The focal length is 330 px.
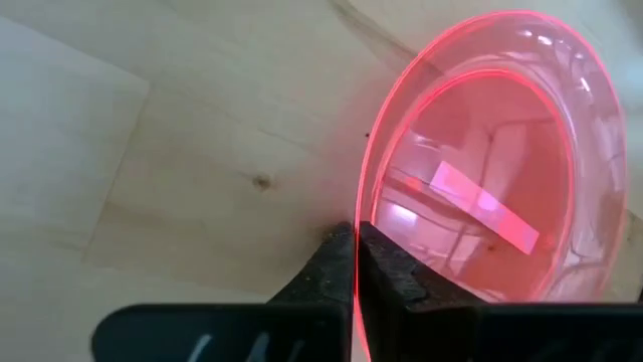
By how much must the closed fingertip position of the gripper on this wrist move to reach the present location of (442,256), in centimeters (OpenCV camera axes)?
(3.7, 1.0, 2.1)

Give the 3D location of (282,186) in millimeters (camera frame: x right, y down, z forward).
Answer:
(-12, 1, 95)

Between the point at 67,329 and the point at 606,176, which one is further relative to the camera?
the point at 606,176

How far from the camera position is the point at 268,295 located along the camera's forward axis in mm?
97

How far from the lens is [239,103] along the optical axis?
86 millimetres

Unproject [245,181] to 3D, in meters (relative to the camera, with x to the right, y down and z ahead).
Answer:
(-0.022, -0.001, 0.090)

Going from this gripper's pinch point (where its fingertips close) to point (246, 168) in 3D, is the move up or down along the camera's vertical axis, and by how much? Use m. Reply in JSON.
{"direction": "up", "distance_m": 0.023}

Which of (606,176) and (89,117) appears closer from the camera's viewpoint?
(89,117)

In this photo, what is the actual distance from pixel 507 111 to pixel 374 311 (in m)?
0.11

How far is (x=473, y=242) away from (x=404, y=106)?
0.222ft

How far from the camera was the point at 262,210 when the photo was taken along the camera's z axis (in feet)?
0.30

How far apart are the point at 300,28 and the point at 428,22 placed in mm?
49

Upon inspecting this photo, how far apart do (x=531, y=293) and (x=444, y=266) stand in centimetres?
6.7

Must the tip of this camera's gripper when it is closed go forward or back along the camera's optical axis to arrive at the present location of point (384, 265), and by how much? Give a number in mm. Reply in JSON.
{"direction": "back", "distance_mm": 36}

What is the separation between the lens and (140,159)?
3.04 inches

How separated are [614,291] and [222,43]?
27.1 cm

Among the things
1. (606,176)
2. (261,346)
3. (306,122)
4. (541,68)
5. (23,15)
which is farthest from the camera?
(606,176)

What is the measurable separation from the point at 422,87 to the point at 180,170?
85mm

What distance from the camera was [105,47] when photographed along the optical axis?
7.1cm

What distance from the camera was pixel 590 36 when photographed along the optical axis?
16.0 centimetres

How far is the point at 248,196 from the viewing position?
0.09 meters

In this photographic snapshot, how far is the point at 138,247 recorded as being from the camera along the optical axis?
7.9 centimetres

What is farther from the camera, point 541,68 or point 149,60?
point 541,68

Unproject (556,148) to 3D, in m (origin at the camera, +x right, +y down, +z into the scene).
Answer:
(0.113, -0.017, 0.156)

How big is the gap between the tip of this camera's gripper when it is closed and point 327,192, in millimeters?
20

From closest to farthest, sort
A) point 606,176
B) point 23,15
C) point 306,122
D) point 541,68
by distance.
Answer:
point 23,15
point 306,122
point 541,68
point 606,176

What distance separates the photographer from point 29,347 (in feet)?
0.24
